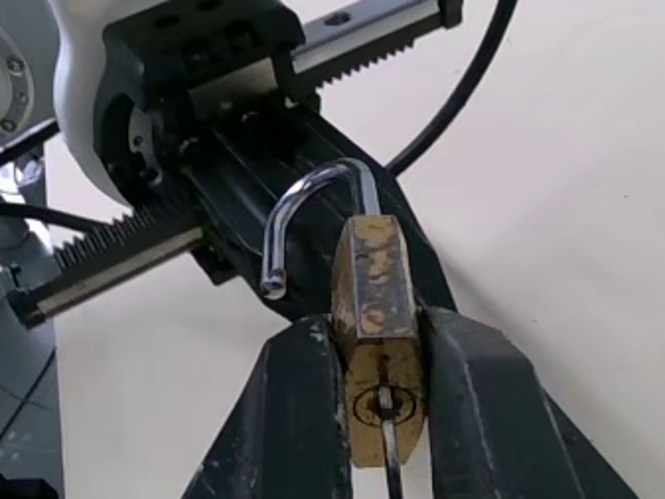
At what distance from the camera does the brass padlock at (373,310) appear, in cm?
9.5 centimeters
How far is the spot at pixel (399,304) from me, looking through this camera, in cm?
9.6 centimeters
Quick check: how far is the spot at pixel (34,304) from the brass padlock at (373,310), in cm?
9.9 centimeters
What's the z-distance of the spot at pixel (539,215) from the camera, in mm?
290 millimeters
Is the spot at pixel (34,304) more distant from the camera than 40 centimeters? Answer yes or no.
no
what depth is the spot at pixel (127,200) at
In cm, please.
18.3 centimeters
